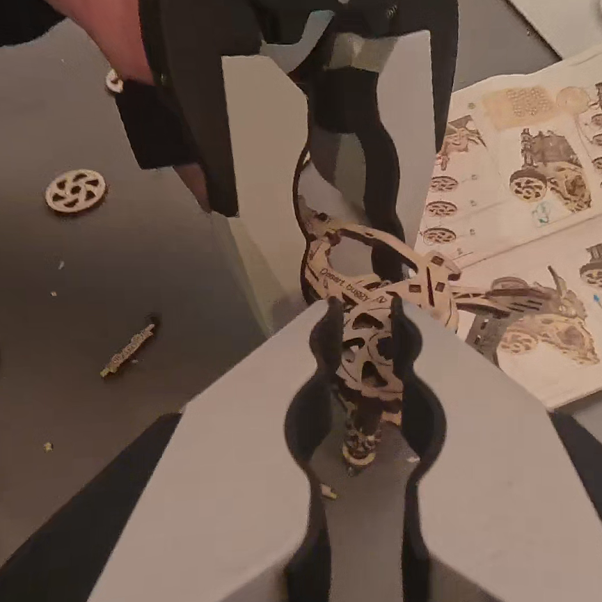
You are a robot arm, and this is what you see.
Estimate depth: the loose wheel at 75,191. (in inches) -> It's roughly 13.3 inches from the lens.
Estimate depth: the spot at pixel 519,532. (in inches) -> It's roughly 2.7 inches from the lens.
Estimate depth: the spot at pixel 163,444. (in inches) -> It's roughly 3.5 inches from the lens.
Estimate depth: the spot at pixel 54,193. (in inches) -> It's roughly 13.2 inches from the lens.
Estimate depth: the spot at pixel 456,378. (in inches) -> It's roughly 3.9 inches from the lens.
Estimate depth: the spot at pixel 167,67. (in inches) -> It's roughly 5.7 inches from the lens.
